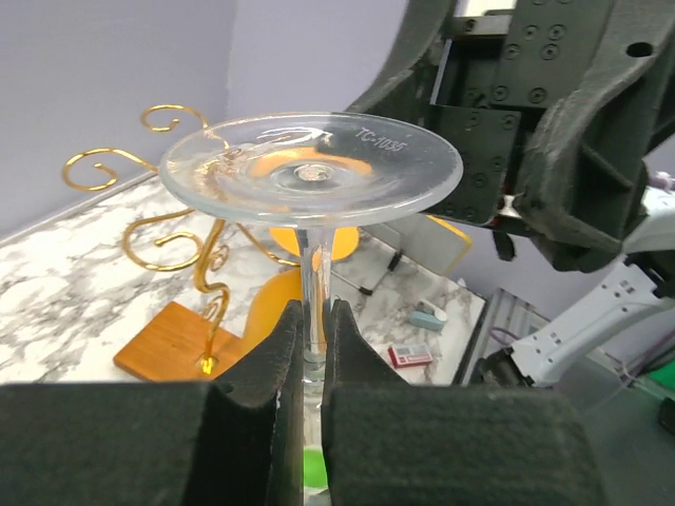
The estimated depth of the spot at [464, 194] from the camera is 7.1 inches.
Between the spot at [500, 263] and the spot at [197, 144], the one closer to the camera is the spot at [197, 144].
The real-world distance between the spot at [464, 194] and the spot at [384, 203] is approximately 3.9 inches.
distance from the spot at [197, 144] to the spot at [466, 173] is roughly 4.5 inches
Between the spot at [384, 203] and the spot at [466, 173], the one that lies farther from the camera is the spot at [466, 173].
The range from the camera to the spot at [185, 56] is 31.1 inches.
